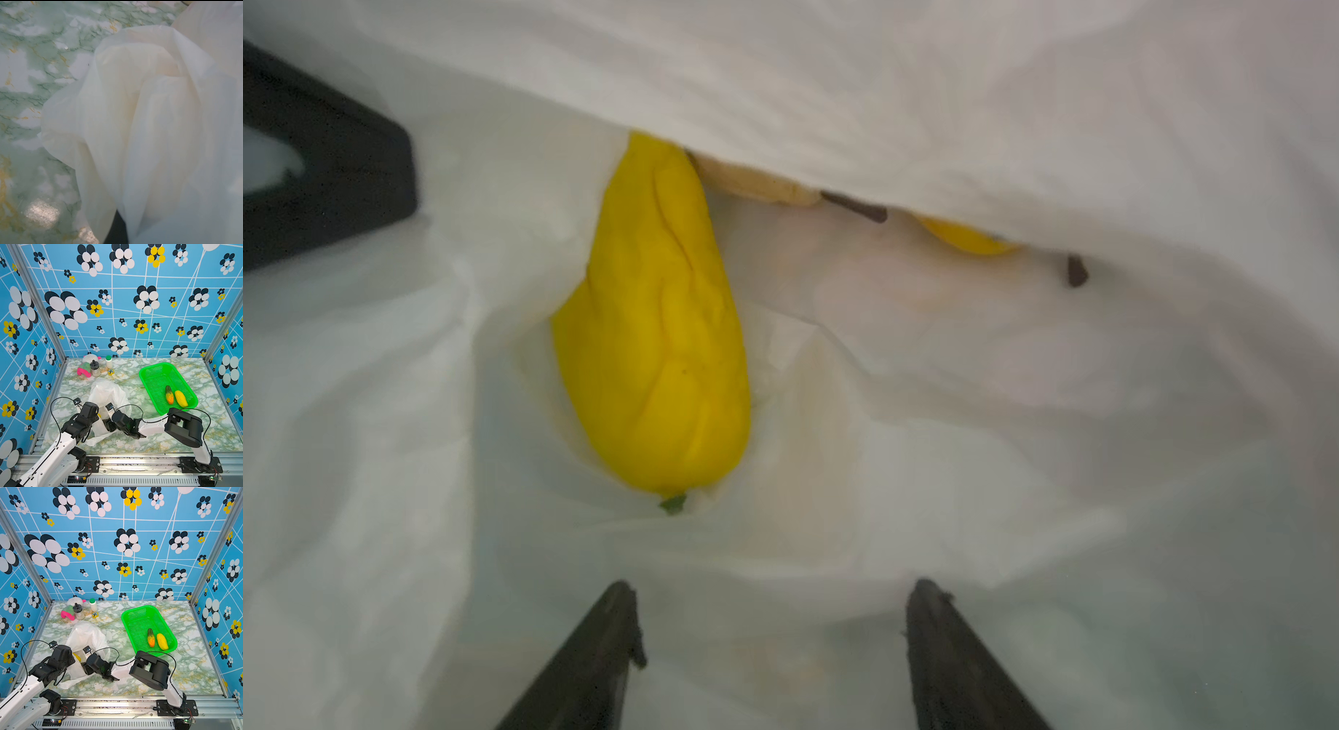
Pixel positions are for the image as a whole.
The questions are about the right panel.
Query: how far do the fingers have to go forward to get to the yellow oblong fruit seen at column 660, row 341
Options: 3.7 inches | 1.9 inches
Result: 1.9 inches
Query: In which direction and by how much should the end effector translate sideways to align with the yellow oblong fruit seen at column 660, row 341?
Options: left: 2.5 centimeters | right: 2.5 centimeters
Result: left: 2.5 centimeters
